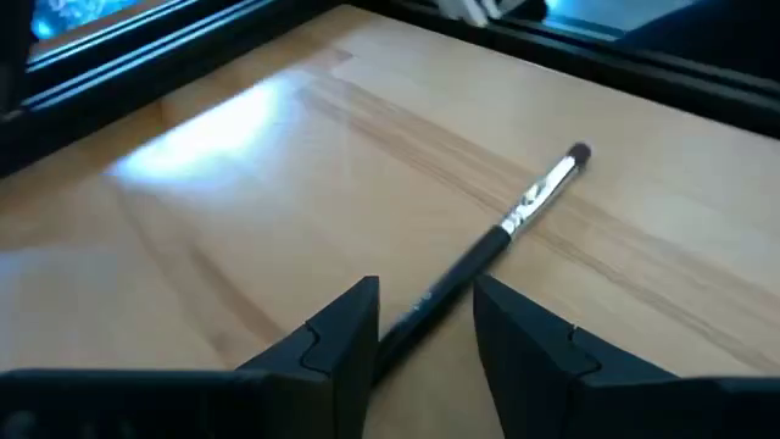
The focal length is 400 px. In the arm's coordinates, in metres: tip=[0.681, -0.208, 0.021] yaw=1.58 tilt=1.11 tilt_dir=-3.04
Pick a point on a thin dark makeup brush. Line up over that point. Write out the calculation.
Thin dark makeup brush: at (489, 254)
Spot straight below the gripper: (433, 308)
Offset right in the picture ≈ 0.019 m
Offset up in the picture ≈ 0.018 m
Picture right, in the arm's axes = (cos(yaw), sin(yaw)) = (cos(1.58), sin(1.58)) = (-0.009, 1.000)
Picture up, in the arm's axes = (-sin(yaw), cos(yaw)) = (-1.000, -0.009)
Move = offset right × picture right + offset up × picture up = 0.019 × (-0.009, 1.000) + 0.018 × (-1.000, -0.009) = (-0.018, 0.019) m
New position = tip + move = (0.681, -0.208) + (-0.018, 0.019) = (0.663, -0.189) m
Distance to move = √((-0.018)² + 0.019²) = 0.026 m
Lined up already (within 0.02 m)? 0.026 ≥ 0.02, so no
